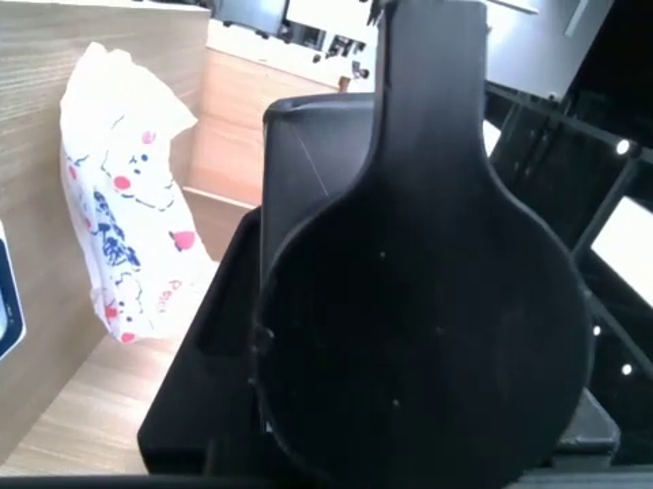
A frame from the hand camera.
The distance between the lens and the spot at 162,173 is 37.7 cm.
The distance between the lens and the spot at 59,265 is 46.3 cm.
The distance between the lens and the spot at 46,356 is 49.7 cm.
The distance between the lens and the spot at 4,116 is 31.6 cm.
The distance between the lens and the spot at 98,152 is 35.2 cm.
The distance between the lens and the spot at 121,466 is 51.0 cm.
